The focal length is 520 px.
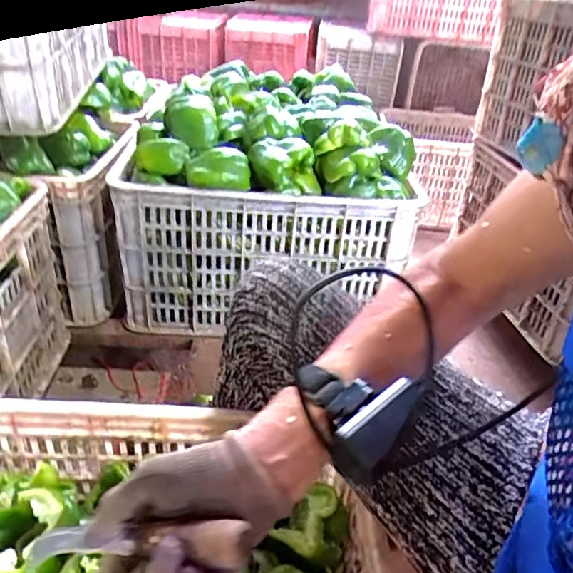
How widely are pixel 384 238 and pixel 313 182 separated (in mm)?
151

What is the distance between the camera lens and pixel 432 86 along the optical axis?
6.531ft

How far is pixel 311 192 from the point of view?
826 millimetres

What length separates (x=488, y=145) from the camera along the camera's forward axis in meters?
1.138

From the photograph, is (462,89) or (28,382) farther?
(462,89)

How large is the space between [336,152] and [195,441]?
1.662 feet

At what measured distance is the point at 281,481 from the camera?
32.8 centimetres

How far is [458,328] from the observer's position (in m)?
0.392

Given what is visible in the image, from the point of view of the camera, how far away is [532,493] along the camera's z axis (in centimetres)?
36.0

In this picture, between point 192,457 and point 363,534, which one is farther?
point 363,534

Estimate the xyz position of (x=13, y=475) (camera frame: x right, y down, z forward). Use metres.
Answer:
(-0.309, 0.213, 0.585)

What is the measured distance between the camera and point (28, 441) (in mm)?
574

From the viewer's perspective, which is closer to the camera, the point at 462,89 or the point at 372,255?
the point at 372,255

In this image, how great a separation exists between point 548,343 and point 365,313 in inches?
28.34

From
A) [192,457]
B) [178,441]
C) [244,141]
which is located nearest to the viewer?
[192,457]

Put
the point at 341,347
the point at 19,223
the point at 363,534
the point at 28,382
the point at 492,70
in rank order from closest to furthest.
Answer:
the point at 341,347 → the point at 363,534 → the point at 19,223 → the point at 28,382 → the point at 492,70

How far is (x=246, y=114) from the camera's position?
932 mm

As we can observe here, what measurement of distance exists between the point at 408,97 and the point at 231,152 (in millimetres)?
1189

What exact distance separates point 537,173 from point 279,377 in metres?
0.274

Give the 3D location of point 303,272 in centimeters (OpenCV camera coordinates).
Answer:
(1.6, -1.3, 47.9)

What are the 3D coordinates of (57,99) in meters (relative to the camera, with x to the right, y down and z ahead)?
(-0.337, -0.275, 0.760)

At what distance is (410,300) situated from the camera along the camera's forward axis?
38.3 centimetres

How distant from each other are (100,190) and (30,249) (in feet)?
0.568
